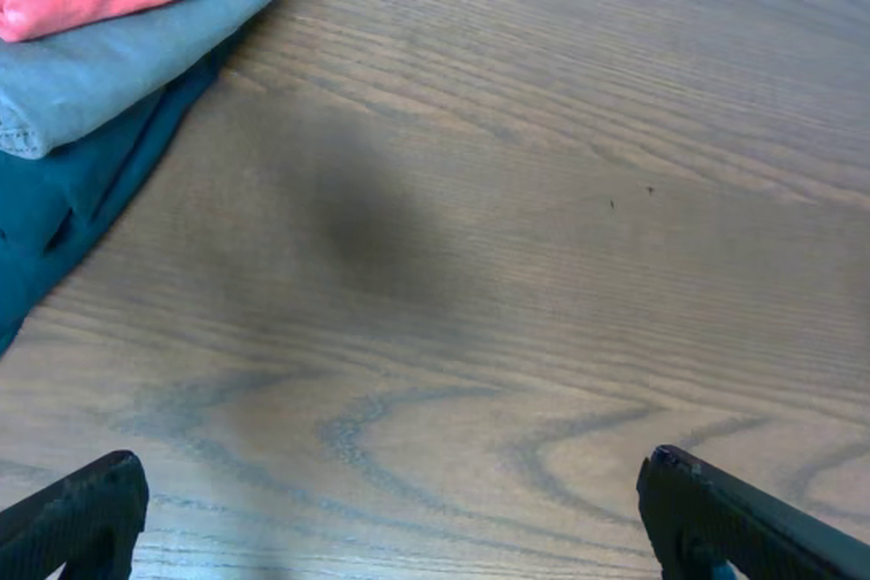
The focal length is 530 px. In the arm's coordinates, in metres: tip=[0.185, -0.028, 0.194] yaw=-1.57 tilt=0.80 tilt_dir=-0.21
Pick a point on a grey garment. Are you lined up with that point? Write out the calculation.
Grey garment: at (28, 94)
Where the gripper would land if lowered straight down: (310, 470)
Offset right in the image ≈ -0.128 m
Offset up in the image ≈ 0.140 m
Image right, in the arm's axes = (cos(yaw), sin(yaw)) = (cos(-1.57), sin(-1.57)) = (0.001, -1.000)
Image up, in the arm's axes = (-sin(yaw), cos(yaw)) = (1.000, 0.001)
Move = offset right · image right + offset up · image up = -0.128 · (0.001, -1.000) + 0.140 · (1.000, 0.001) = (0.140, 0.128) m
Target = tip + move = (0.185, -0.028) + (0.140, 0.128) = (0.325, 0.100) m
Distance to move = √(0.140² + 0.128²) = 0.190 m
Lined up (within 0.02 m)? 0.190 ≥ 0.02, so no
